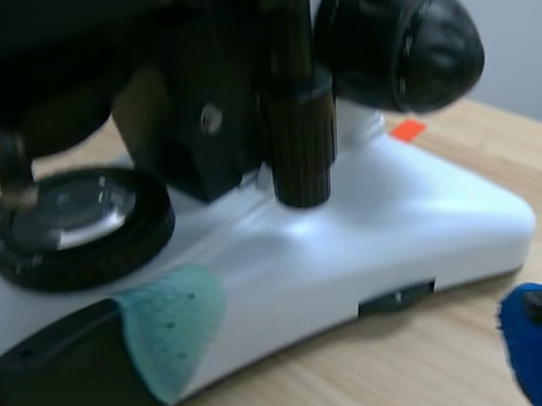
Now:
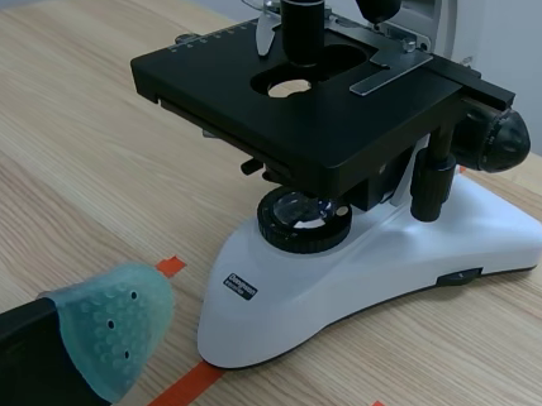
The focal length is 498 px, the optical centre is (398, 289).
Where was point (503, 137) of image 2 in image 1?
[429, 38]
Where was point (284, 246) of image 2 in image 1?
[28, 282]
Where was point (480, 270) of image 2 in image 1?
[431, 284]
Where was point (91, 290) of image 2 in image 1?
on the gripper
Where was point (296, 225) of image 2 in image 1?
[52, 241]
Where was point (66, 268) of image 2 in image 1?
out of view
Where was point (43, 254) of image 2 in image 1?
out of view
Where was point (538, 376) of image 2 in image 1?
out of view
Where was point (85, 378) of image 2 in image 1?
on the gripper
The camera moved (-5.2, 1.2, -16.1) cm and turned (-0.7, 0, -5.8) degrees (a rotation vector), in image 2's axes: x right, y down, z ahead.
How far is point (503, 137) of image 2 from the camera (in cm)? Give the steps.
In image 1: (429, 38)
Lens distortion: small
With the camera's turn undone = (429, 38) rotated by (0.7, 0, 5.8) degrees = (455, 35)
Shift in y = 35 − 137 = -102 px
Pixels from centre = 35 − 289 = -254 px
Depth = (focal length × move down − pixels from centre × move ahead) ÷ shift = (498 × 1.2 − (-254) × (-16.1)) ÷ (-102) = (597.6 − 4089.4) ÷ (-102) = -3491.8 ÷ (-102) = 34.2 cm
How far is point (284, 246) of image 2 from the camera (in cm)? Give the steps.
In image 1: (28, 282)
Lens distortion: too large to triangulate
Depth by eye ≈ 33.1 cm
